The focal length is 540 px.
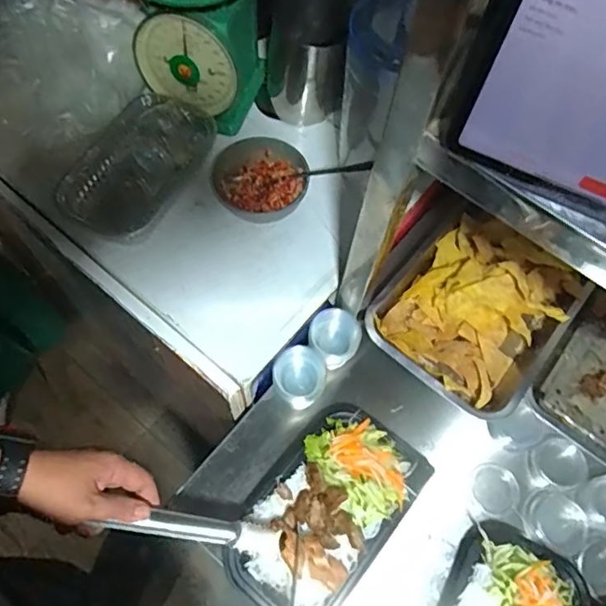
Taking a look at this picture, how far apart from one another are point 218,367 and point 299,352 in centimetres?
9.6

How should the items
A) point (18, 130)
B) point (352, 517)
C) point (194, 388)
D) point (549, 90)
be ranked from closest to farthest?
point (549, 90) → point (352, 517) → point (18, 130) → point (194, 388)

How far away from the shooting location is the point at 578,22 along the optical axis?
0.878 ft

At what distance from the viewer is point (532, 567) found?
1.825 ft

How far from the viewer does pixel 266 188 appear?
0.660 meters

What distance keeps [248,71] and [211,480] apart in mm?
550

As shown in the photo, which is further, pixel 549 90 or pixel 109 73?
pixel 109 73

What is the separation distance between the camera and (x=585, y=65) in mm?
284

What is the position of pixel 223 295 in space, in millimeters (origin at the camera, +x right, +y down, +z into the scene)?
(-95, -9, 649)

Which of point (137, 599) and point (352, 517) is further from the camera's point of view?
point (137, 599)

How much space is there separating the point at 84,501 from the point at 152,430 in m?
1.048

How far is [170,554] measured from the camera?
129.6cm

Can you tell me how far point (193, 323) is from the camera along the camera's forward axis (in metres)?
0.630

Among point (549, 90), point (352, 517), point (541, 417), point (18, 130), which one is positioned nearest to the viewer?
point (549, 90)

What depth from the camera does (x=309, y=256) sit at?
67.0 cm

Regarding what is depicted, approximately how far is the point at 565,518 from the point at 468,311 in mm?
256

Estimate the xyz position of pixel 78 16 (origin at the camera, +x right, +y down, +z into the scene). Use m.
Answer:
(-0.296, -0.378, 0.715)

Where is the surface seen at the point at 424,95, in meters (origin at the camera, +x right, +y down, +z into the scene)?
(0.077, -0.131, 0.340)

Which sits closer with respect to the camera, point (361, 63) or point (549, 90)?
point (549, 90)

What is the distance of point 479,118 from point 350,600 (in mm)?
1142

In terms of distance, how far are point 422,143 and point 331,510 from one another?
1.258 feet

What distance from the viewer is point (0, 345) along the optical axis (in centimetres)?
89.9

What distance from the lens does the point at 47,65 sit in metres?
0.689
